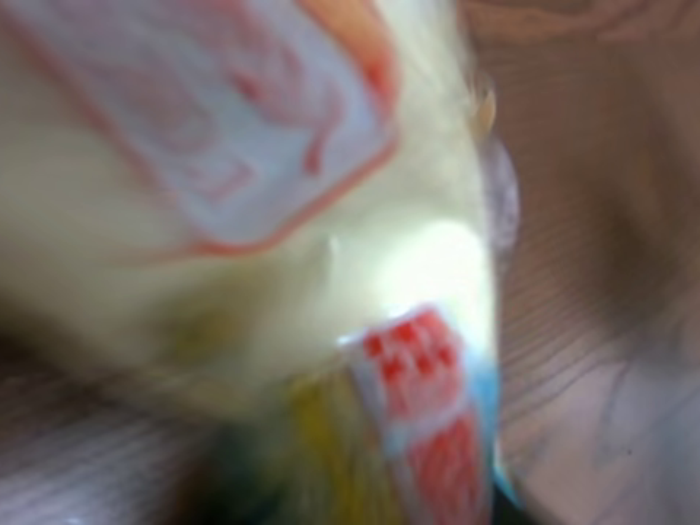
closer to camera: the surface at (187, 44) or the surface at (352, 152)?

the surface at (187, 44)

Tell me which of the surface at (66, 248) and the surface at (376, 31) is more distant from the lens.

the surface at (376, 31)

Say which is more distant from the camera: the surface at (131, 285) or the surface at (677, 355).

the surface at (677, 355)

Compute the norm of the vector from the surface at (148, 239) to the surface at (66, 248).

about 1.9 cm

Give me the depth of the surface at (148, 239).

about 12.9 cm

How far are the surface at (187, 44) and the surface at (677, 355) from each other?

about 33.6 cm

